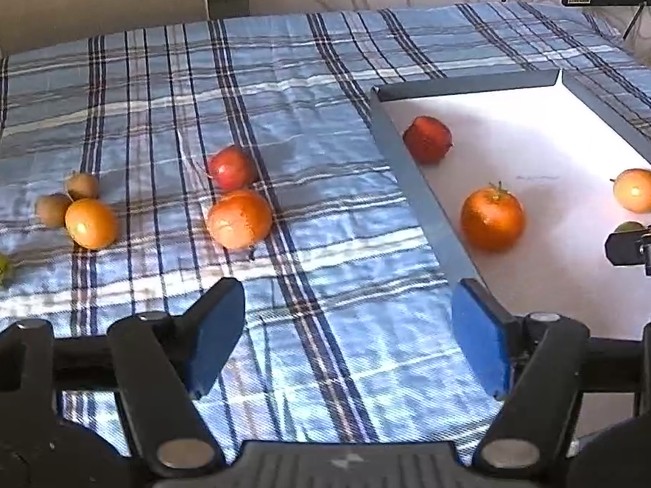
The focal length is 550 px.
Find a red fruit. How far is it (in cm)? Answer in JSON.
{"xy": [430, 140], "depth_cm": 39.0}
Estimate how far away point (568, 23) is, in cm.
62.2
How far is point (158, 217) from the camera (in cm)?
35.5
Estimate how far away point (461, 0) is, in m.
0.795
